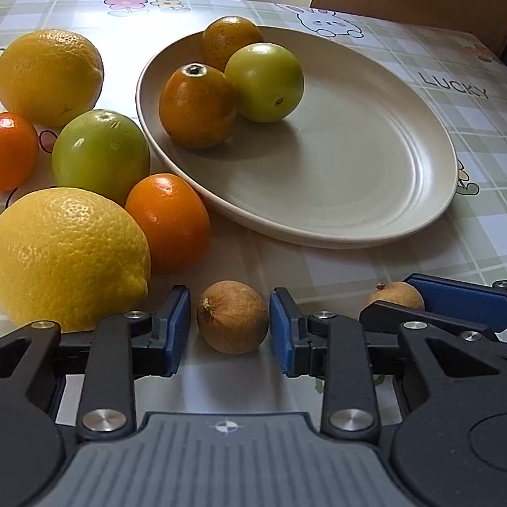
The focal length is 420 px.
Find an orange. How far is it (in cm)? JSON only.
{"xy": [165, 206], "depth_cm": 15.2}
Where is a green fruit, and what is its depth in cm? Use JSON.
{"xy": [100, 154], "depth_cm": 16.1}
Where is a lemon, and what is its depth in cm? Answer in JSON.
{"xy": [65, 255], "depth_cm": 11.4}
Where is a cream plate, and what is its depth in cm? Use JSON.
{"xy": [359, 166], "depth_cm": 23.1}
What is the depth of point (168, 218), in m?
0.151
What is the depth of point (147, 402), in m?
0.132
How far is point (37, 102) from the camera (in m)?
0.186
